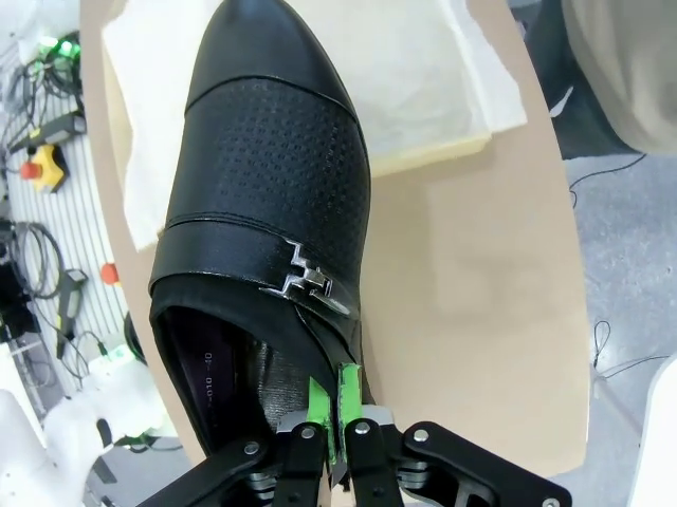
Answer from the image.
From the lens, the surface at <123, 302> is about 0.683 metres away.
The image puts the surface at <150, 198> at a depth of 0.417 metres.
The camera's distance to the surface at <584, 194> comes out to 1.111 metres.
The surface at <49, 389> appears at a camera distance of 1.942 metres.
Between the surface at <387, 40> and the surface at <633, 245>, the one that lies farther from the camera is the surface at <633, 245>.
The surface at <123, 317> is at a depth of 0.689 metres.
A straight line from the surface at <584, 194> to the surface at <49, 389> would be 3.059 metres long.
